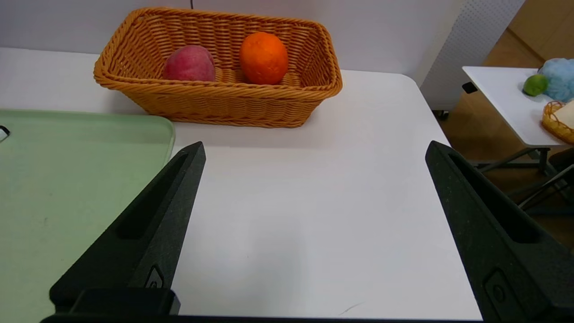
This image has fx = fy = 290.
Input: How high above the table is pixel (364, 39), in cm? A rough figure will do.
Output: 6 cm.
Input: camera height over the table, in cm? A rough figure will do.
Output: 29 cm.
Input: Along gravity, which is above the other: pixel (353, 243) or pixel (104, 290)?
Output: Pixel (104, 290).
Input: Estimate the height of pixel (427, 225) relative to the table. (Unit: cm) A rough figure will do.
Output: 0 cm.
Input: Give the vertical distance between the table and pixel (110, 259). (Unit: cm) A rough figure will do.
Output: 21 cm.
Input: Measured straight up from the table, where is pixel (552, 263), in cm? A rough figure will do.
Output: 23 cm.
